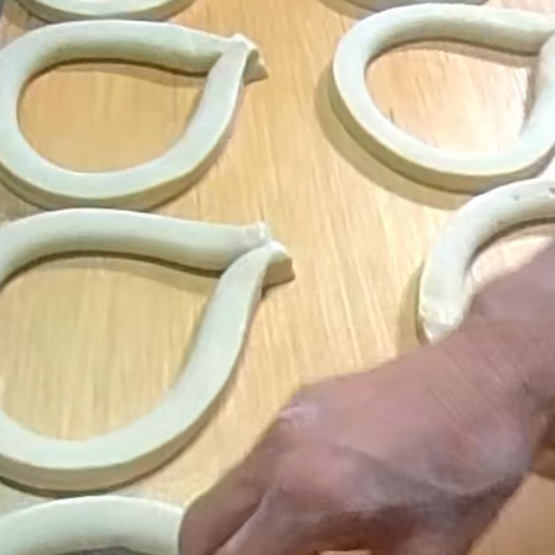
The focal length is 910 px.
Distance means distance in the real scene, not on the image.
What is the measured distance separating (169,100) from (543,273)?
1.010 feet

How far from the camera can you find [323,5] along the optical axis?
61.7 centimetres

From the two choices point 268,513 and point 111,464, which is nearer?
point 268,513

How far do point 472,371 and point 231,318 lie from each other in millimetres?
166

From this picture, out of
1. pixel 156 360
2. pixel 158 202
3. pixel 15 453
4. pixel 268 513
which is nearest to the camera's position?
pixel 268 513

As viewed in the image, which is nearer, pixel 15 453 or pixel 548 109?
pixel 15 453

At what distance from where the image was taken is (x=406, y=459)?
0.292 meters

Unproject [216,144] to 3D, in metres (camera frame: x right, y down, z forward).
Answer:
(-0.035, -0.077, 0.521)

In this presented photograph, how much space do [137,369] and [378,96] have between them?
24.0 centimetres

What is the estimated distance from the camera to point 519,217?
50.0 centimetres

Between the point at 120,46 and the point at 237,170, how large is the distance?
0.121 metres

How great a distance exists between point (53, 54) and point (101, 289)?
0.172m

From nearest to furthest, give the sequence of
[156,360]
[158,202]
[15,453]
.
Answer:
1. [15,453]
2. [156,360]
3. [158,202]

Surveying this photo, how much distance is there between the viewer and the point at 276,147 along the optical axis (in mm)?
529

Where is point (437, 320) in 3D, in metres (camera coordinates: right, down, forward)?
(0.078, 0.020, 0.449)

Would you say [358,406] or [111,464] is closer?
[358,406]

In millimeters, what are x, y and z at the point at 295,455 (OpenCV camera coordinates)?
(6, 56, 295)

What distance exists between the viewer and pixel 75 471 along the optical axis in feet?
1.255

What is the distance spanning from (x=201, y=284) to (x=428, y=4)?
27.1cm

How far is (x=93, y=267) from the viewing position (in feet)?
1.524

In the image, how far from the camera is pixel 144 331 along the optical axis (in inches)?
17.68

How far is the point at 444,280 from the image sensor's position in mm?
474

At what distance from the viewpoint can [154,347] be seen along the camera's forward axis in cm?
44.4
